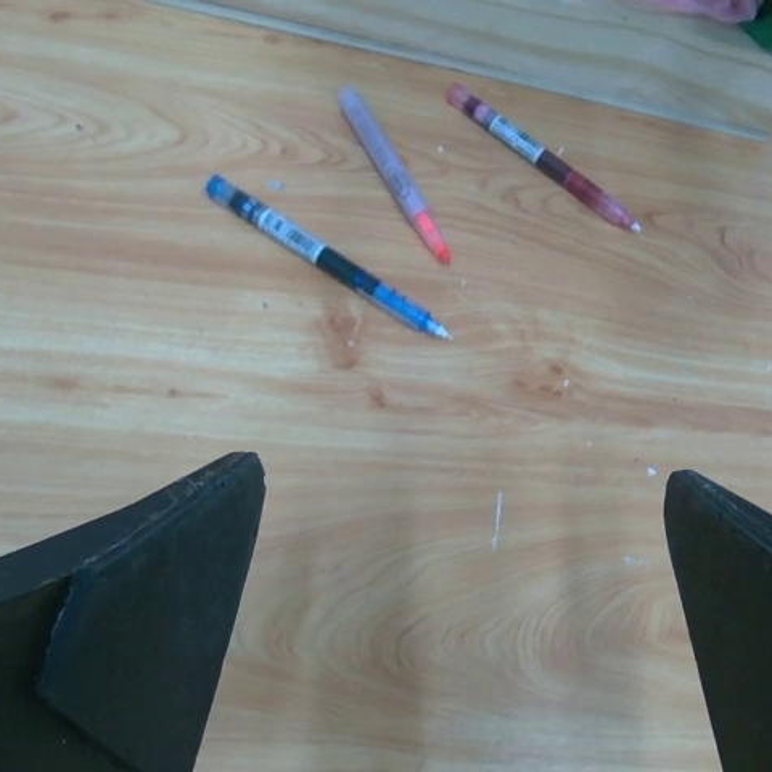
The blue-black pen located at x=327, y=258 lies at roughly 288mm from the camera.
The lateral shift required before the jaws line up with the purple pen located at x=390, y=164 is 38mm left.
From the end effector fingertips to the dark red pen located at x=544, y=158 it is 239mm.
